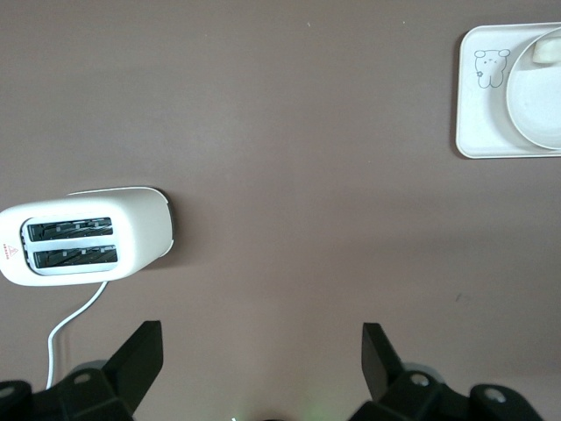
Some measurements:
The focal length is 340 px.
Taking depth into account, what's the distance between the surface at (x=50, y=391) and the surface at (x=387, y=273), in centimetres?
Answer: 61.1 centimetres
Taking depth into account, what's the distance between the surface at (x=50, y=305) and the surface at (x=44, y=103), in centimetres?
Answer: 39.5 centimetres
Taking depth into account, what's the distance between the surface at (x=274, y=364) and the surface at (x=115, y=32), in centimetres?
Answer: 69.4 centimetres
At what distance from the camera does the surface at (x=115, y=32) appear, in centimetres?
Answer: 60.3 centimetres
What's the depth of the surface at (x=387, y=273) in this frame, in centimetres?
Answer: 65.0 centimetres
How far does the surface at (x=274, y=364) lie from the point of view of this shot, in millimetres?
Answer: 685 millimetres
